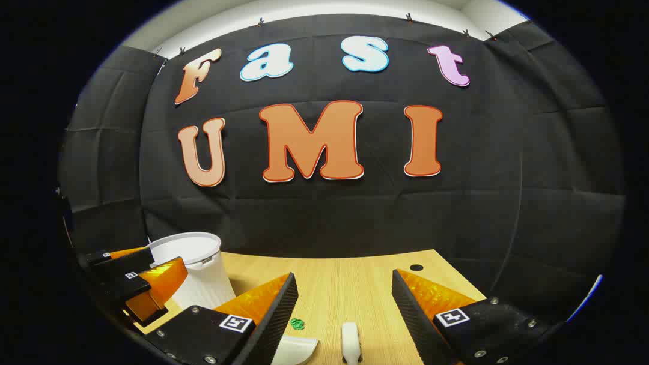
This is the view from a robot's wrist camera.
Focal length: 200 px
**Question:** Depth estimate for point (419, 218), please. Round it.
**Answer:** 69 cm

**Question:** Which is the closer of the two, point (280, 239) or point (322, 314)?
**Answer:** point (322, 314)

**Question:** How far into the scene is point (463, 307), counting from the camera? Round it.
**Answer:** 6 cm

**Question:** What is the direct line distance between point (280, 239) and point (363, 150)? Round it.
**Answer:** 48 cm

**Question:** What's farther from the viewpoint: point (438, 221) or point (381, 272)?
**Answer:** point (438, 221)

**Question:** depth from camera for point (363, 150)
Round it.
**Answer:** 66 cm

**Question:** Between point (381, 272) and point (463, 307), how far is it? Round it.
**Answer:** 61 cm

